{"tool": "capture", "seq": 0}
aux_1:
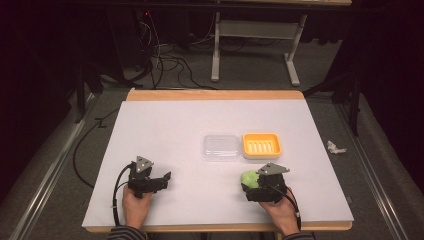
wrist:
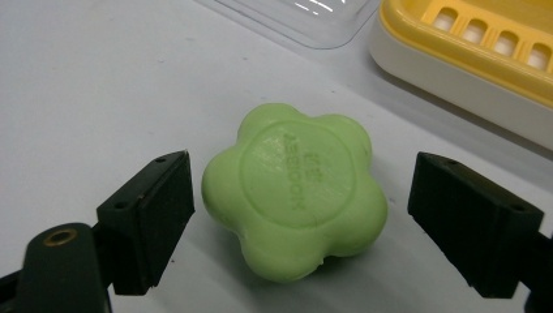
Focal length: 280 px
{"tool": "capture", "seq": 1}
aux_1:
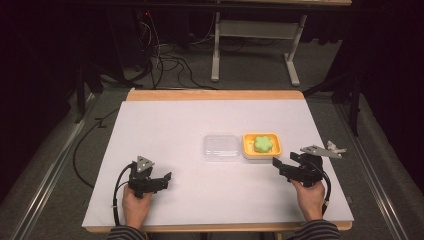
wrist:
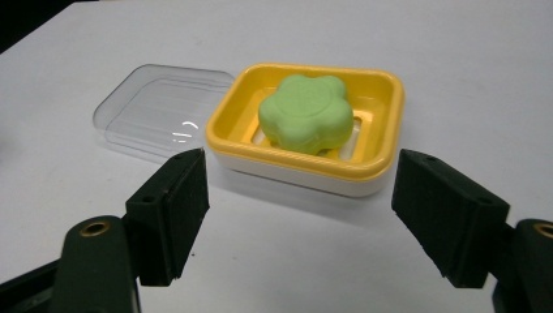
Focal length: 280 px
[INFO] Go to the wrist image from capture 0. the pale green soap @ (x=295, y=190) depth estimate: 3.6 inches
